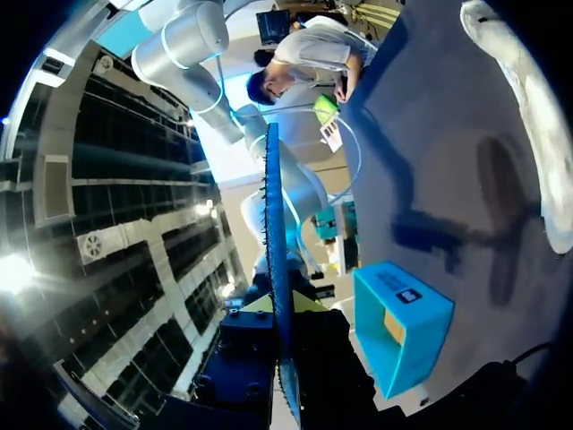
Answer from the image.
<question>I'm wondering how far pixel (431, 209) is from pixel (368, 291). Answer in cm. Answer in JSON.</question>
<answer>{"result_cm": 41}</answer>
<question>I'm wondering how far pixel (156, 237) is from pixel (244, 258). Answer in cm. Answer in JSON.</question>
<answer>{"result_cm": 316}</answer>
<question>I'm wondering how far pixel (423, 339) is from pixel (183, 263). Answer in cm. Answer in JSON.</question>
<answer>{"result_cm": 575}</answer>
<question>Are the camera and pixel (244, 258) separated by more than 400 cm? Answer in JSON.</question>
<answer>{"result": false}</answer>
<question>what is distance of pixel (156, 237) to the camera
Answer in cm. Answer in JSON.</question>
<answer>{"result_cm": 405}</answer>
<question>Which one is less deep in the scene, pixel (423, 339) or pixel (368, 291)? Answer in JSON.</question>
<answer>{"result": "pixel (423, 339)"}</answer>
